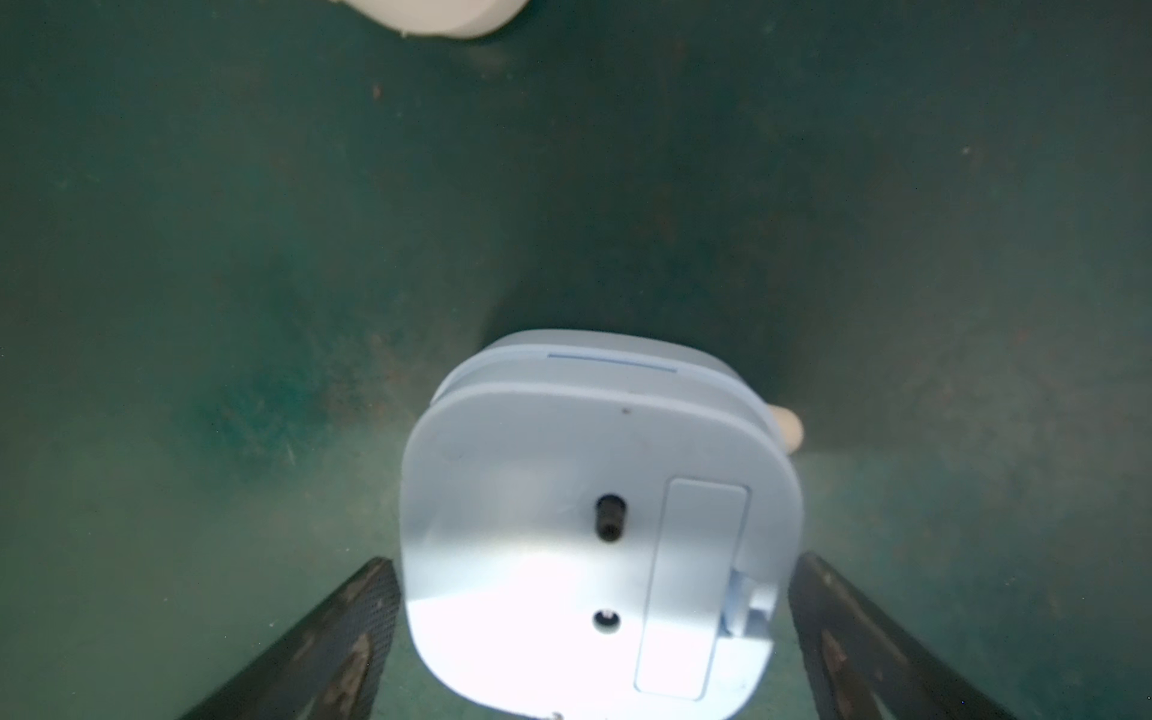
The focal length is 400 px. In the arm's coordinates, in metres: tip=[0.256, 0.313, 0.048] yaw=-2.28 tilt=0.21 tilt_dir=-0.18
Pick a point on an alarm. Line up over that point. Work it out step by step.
Alarm: pixel (561, 498)
Spot straight below the gripper: (586, 583)
Error right in the picture ~ -0.005 m
Error up in the picture ~ 0.022 m
Picture right, in the arm's axes = (cos(yaw), sin(yaw)) = (cos(-2.28), sin(-2.28)) = (-0.651, -0.759)
Picture up, in the arm's axes = (-sin(yaw), cos(yaw)) = (0.759, -0.651)
Move = error right * picture right + error up * picture up = -0.005 * (-0.651, -0.759) + 0.022 * (0.759, -0.651) = (0.020, -0.011) m
New position = tip + move = (0.256, 0.313) + (0.020, -0.011) = (0.276, 0.302) m
Length of the move = sqrt(0.020**2 + (-0.011)**2) = 0.023 m
Lined up already (within 0.02 m)? 0.023 >= 0.02, so no
